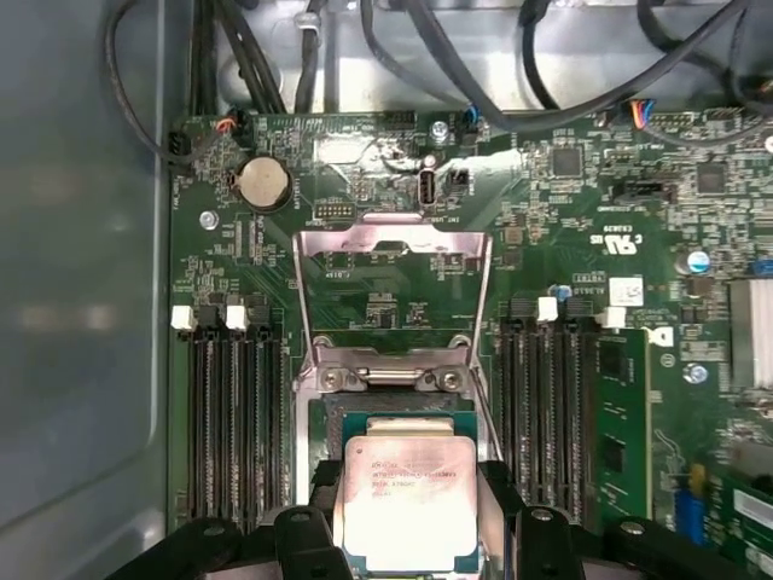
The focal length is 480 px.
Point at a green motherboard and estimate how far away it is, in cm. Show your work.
Pixel: (616, 393)
Edges: (173, 320), (730, 320)
Apparent span = 730 − 173 = 557 px
Physical span ≈ 21.6 cm
Depth = focal length × physical span ÷ apparent span = 480 × 21.6 ÷ 557 = 18.6 cm
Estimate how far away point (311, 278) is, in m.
0.194
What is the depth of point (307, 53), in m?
0.213
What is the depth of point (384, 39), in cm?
21.2
